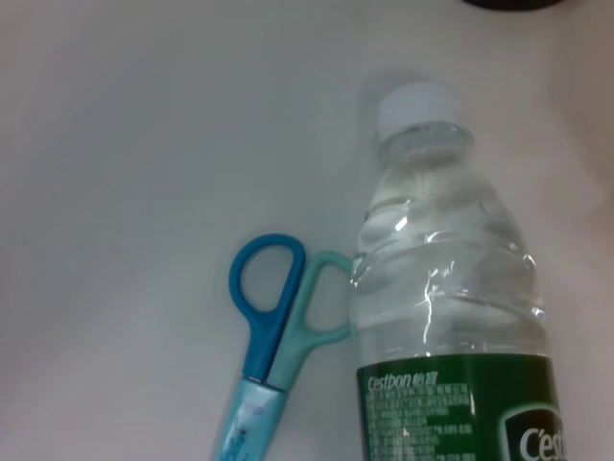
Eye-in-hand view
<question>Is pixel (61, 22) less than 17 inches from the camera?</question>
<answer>Yes.</answer>
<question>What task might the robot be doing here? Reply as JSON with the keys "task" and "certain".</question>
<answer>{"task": "possibly picking up or sorting items on a pale surface", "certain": false}</answer>
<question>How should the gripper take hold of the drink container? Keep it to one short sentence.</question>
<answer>Grip it gently around the body so the thin plastic doesn't crush.</answer>
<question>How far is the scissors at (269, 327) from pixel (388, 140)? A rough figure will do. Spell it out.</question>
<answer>Three inches.</answer>
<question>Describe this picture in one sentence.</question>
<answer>A clear plastic bottle with a white cap and a green label lies or stands next to a pair of blue and teal scissors on a plain pale surface, with part of a dark object at the top edge.</answer>
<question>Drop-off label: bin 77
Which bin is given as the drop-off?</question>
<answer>Bin 77</answer>
